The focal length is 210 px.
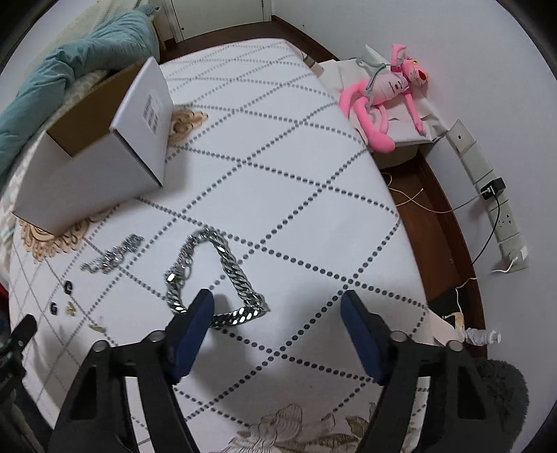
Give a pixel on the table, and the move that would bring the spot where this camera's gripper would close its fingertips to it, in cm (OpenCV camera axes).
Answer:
(279,174), offset (0.0, -8.2, 2.4)

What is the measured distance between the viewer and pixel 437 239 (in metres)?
0.58

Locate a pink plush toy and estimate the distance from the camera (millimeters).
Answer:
(386, 94), 483 millimeters

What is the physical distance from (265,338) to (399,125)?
65.2 centimetres

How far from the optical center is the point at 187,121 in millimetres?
180

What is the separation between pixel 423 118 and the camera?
1.585 feet

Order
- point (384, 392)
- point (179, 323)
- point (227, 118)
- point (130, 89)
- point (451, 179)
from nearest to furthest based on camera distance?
point (384, 392) → point (179, 323) → point (130, 89) → point (227, 118) → point (451, 179)

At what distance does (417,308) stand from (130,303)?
204 millimetres

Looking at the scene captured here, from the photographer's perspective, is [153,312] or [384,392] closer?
[384,392]

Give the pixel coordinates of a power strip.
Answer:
(506, 219)

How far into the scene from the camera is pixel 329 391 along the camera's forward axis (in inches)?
4.19

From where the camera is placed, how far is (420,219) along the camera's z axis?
1.975 feet

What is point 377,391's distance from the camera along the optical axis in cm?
10.3

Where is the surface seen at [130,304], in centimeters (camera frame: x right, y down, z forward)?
(-10.8, 5.0, 12.7)

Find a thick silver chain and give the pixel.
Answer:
(237, 278)

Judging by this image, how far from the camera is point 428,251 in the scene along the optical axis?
0.57 metres

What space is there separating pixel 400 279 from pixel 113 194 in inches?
9.03

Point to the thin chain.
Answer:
(113, 258)

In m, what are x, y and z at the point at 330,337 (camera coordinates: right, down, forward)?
(0.032, 0.061, 0.118)

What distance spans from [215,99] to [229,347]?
0.748 ft

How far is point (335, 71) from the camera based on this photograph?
55.2 centimetres

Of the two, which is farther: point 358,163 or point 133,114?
point 358,163
